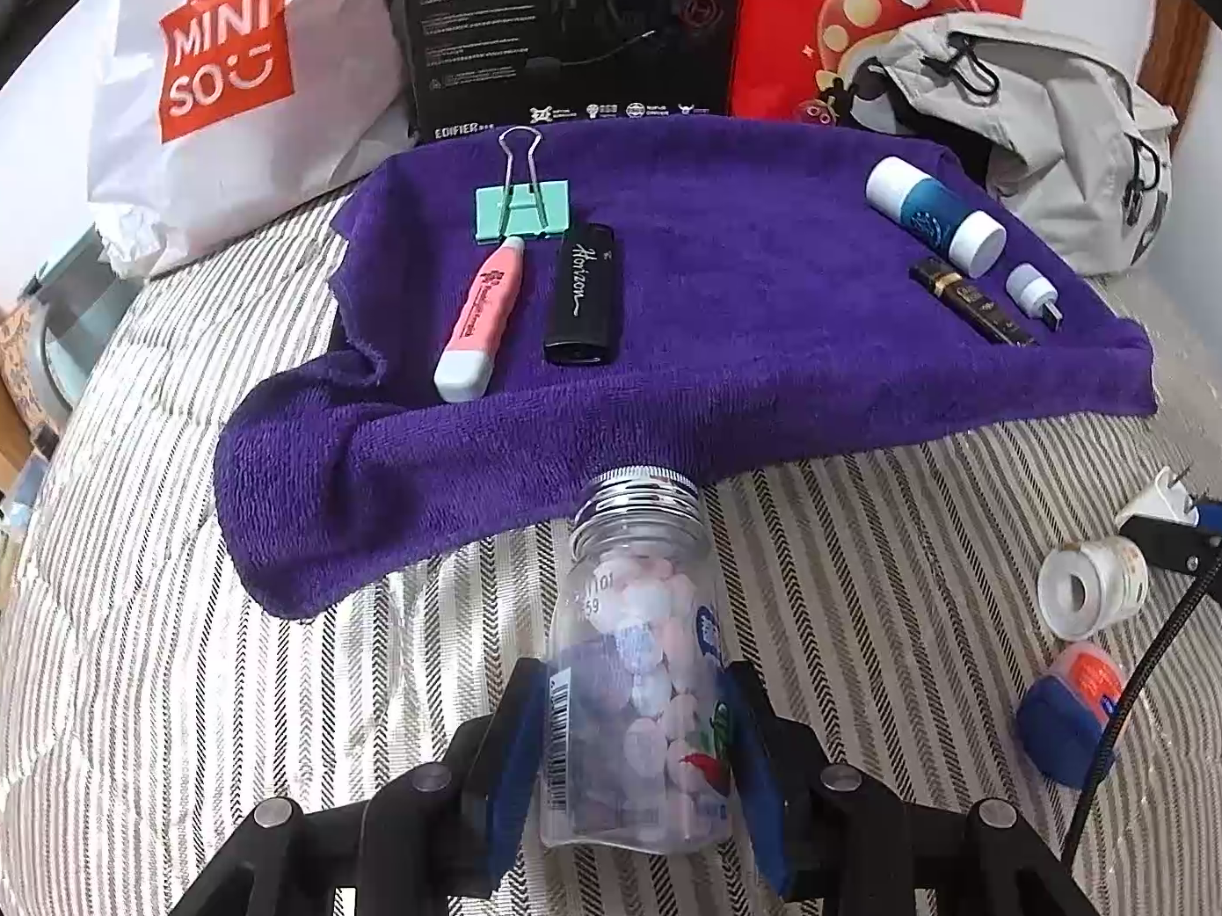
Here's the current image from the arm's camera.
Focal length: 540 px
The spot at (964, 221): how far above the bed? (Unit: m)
It's 0.034 meters up.
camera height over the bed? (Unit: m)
The camera is at 0.128 meters.
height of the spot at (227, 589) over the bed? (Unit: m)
Its height is 0.000 meters.
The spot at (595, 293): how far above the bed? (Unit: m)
It's 0.016 meters up.
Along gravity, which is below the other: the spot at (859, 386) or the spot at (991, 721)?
The spot at (991, 721) is lower.
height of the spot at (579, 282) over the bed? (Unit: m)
It's 0.017 meters up.
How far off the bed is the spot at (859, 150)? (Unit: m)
It's 0.029 meters up.
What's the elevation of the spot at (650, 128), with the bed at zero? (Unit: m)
It's 0.034 meters up.
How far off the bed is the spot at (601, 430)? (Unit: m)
Its height is 0.028 meters.
